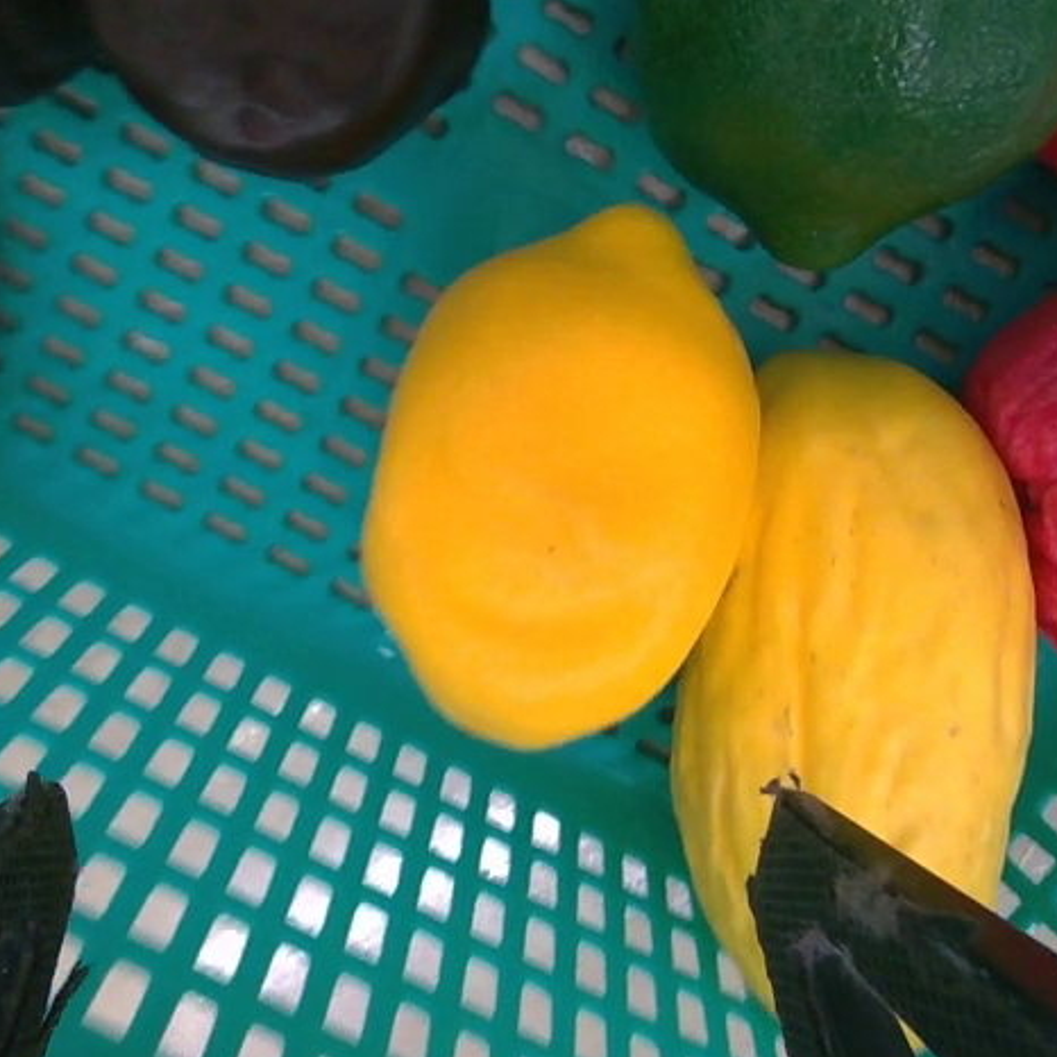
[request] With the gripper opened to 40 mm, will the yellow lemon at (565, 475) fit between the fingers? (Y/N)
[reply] N
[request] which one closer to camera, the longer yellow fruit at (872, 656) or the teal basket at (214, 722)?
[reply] The longer yellow fruit
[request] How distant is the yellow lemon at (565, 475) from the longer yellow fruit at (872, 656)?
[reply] About 56 mm
